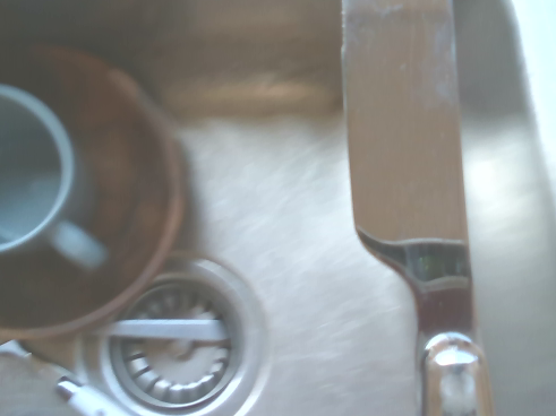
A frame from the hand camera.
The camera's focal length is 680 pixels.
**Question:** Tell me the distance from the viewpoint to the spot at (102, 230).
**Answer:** 42.4 cm

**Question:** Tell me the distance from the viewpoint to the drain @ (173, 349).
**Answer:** 42.6 cm

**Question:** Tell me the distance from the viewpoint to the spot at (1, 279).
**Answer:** 41.0 cm

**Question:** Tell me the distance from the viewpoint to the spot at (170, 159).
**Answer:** 41.3 cm

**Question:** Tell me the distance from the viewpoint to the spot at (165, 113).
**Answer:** 44.6 cm

